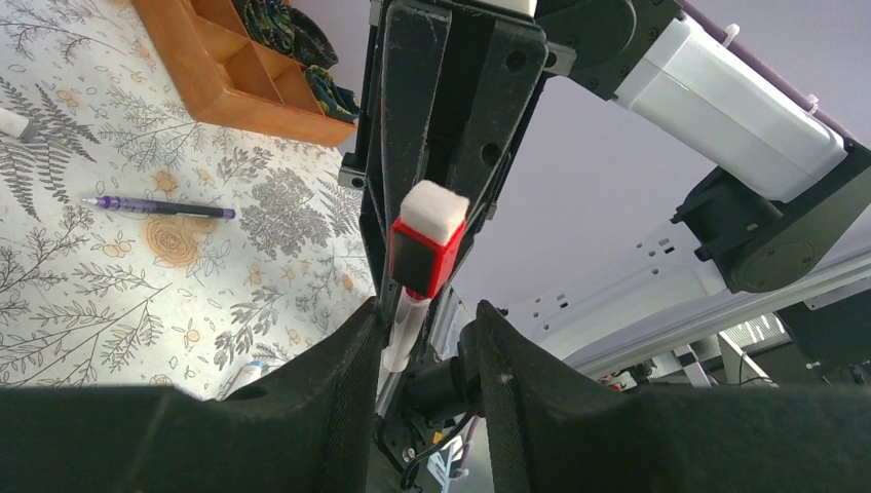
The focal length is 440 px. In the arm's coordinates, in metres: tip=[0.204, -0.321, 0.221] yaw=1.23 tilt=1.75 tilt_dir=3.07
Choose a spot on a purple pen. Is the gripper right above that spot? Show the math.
Purple pen: at (110, 202)
Where the gripper would land: below the image
Gap right in the image ≈ -0.095 m
Gap up in the image ≈ 0.152 m
Image right, in the arm's axes = (cos(yaw), sin(yaw)) = (cos(1.23), sin(1.23)) = (0.334, 0.942)
Image up, in the arm's axes = (-sin(yaw), cos(yaw)) = (-0.942, 0.334)
Move = gap right × image right + gap up × image up = -0.095 × (0.334, 0.942) + 0.152 × (-0.942, 0.334) = (-0.175, -0.039) m
Goal = tip + move = (0.204, -0.321) + (-0.175, -0.039) = (0.029, -0.360) m
Length of the move = √((-0.175)² + (-0.039)²) = 0.179 m
Lined up (within 0.02 m)? 0.179 ≥ 0.02, so no
